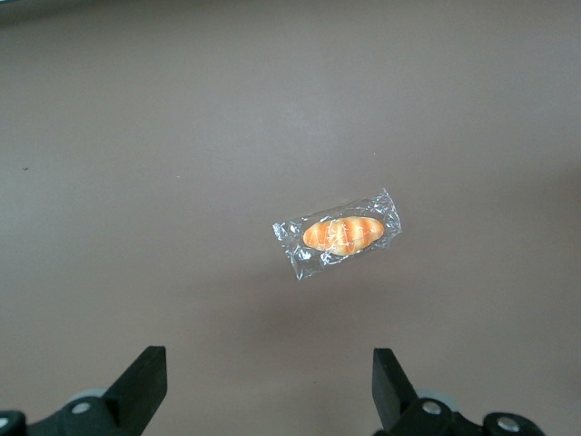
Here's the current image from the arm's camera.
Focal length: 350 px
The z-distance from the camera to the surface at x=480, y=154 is 0.580 metres.
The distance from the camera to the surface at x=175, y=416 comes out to 0.648 metres.
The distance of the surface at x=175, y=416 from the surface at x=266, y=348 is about 0.218 metres.
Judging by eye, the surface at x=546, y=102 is 0.567 metres from the camera.
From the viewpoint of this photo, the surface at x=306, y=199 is 0.592 metres away.
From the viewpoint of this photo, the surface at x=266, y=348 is 0.626 metres away.
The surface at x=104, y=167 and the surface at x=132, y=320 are 0.270 metres apart.
